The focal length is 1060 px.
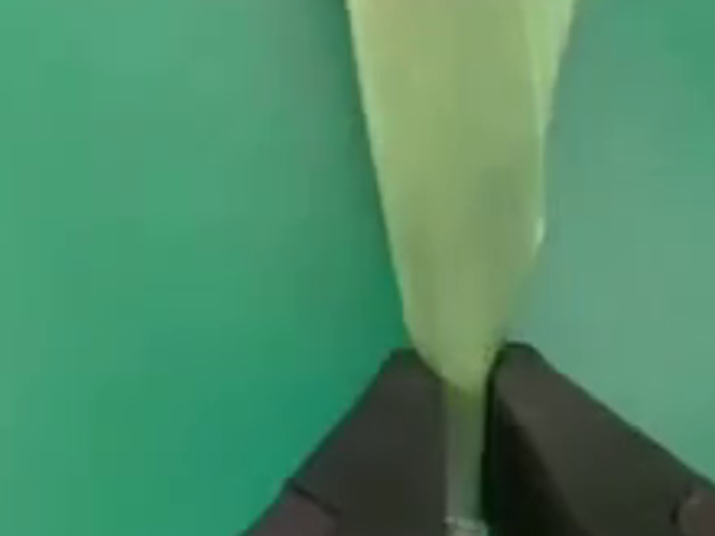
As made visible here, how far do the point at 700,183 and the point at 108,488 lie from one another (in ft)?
0.262

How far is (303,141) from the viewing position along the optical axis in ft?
0.417

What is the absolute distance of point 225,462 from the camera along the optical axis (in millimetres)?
126

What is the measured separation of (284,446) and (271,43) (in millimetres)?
49

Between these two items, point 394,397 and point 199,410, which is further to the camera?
point 199,410

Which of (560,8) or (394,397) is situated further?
(560,8)

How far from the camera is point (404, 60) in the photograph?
0.370ft

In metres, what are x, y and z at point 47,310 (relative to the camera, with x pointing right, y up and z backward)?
(-0.037, -0.005, -0.126)

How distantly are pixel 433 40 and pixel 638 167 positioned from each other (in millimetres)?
33

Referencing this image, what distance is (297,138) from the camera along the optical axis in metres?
0.127

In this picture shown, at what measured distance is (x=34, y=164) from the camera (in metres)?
0.126

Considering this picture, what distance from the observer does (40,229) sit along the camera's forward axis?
0.414 ft

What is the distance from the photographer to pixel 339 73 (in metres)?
0.127

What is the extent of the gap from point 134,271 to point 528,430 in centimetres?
5.9

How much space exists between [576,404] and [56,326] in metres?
0.066

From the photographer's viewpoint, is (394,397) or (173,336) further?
(173,336)

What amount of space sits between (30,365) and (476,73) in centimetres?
6.2

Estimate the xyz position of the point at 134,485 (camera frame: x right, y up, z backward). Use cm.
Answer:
(-2.6, -2.6, -12.5)

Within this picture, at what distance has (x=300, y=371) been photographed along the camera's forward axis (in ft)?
0.415

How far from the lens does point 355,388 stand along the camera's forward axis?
0.126 m

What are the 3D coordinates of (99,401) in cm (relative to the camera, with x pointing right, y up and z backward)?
(-3.1, -1.6, -12.5)
